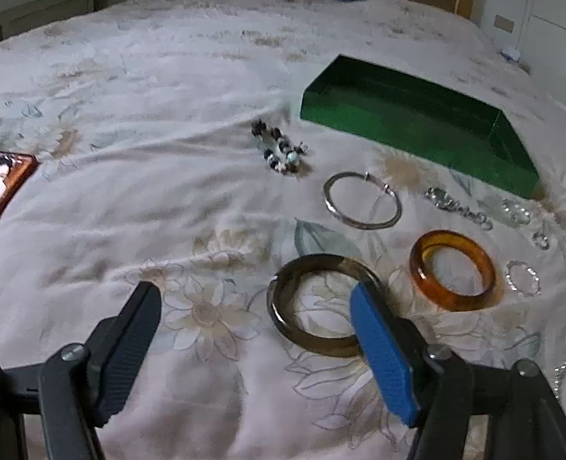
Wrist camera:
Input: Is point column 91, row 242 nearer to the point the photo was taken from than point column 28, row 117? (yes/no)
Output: Yes.
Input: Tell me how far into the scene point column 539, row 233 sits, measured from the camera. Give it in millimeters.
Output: 273
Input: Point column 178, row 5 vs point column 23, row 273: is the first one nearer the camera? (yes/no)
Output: No.
